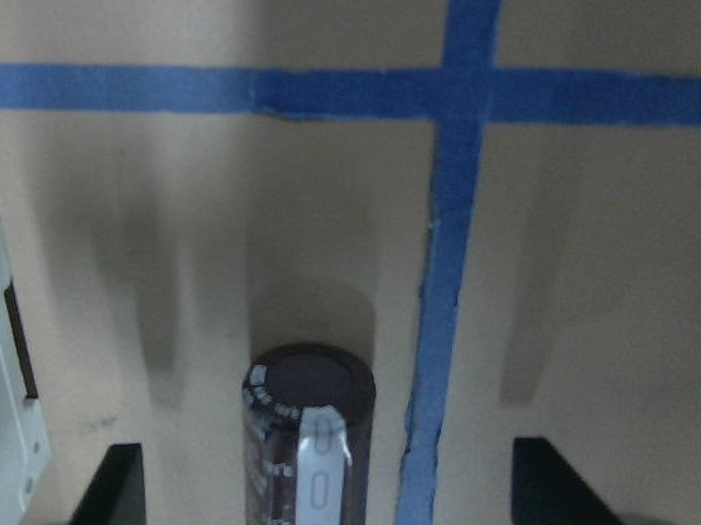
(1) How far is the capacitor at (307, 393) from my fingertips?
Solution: 0.031 meters.
